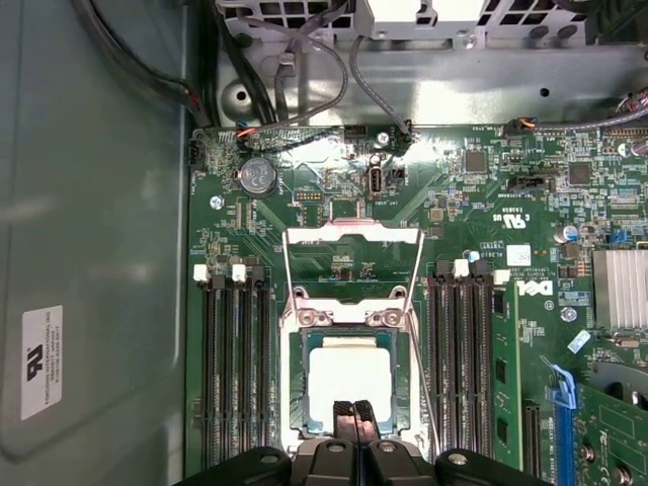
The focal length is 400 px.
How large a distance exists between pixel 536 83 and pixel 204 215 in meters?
0.214

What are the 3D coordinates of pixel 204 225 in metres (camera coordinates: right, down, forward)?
(-0.068, -0.013, 0.228)

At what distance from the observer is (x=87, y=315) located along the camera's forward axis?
139 millimetres

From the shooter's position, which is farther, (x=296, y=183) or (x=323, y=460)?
(x=296, y=183)

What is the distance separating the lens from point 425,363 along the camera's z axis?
0.217m

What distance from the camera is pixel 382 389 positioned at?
8.30 inches

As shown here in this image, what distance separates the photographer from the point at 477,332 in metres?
0.216

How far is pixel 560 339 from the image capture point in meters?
0.218

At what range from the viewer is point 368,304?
217mm

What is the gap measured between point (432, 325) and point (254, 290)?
0.325ft

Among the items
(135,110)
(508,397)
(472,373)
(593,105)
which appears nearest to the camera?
(135,110)

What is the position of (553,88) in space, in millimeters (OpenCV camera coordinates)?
(140, -97, 241)

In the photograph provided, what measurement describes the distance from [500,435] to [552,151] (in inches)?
6.19

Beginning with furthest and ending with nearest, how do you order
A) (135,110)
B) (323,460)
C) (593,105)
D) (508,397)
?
(593,105), (508,397), (135,110), (323,460)

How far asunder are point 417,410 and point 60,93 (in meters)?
0.212

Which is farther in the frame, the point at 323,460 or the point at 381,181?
the point at 381,181

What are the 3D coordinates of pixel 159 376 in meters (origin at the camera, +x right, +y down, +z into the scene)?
(-0.081, 0.063, 0.198)

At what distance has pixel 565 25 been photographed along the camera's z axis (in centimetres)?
23.6

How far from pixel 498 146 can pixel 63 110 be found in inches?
8.20

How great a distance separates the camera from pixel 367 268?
0.224m

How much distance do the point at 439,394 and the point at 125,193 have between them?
184 mm

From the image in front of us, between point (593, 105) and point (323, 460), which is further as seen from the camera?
point (593, 105)

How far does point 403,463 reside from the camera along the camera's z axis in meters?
0.101
